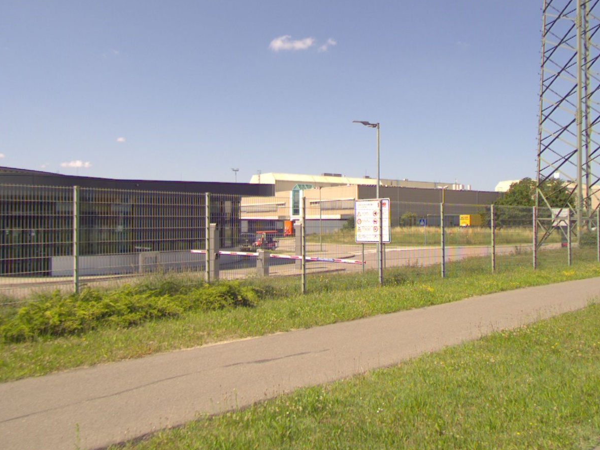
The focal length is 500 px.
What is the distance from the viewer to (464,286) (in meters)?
11.8

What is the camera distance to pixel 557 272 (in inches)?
600

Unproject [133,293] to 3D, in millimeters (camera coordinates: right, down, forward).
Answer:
(-2743, 1088, 8161)

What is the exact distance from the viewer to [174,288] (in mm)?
8639

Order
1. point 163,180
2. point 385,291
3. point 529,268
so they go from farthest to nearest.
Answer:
point 163,180, point 529,268, point 385,291

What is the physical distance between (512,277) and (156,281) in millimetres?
9035

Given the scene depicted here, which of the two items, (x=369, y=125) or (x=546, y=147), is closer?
(x=369, y=125)

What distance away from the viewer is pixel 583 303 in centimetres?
904

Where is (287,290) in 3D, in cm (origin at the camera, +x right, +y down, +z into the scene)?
(-29, 136, 1083)

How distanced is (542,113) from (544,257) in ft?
47.8

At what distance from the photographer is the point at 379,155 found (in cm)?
1919

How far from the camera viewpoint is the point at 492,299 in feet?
33.0

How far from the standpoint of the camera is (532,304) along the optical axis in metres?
9.36

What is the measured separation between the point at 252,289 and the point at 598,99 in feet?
99.6

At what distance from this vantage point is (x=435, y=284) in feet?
40.6

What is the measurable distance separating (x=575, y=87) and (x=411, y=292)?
24.7m

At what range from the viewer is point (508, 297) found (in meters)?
10.4

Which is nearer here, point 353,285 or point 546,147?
point 353,285

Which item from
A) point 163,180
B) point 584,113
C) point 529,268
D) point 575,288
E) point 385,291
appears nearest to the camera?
point 385,291

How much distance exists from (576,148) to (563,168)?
360 centimetres

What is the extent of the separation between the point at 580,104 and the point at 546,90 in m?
3.37

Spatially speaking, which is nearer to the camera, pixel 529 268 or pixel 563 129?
pixel 529 268

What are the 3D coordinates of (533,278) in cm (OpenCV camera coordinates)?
(594, 131, 1309)
